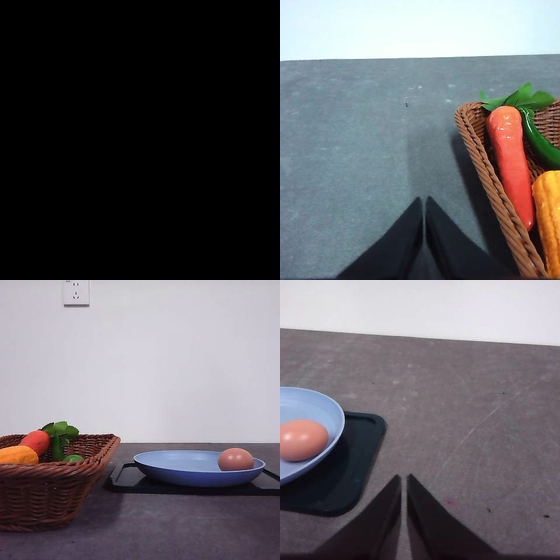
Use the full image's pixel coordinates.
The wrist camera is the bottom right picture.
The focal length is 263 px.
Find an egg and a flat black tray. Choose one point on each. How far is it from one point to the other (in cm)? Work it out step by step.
Egg: at (298, 439), depth: about 26.5 cm
Flat black tray: at (345, 477), depth: about 27.3 cm
Offset in the image plane: about 6.0 cm
Depth offset = 27.3 - 26.5 = 0.8 cm
Straight-line distance = sqrt(offset in the image plane^2 + depth offset^2) = sqrt(6.0^2 + 0.8^2) = 6.1 cm
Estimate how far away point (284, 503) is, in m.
0.244
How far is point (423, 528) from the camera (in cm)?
7.7
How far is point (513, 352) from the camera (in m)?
0.622
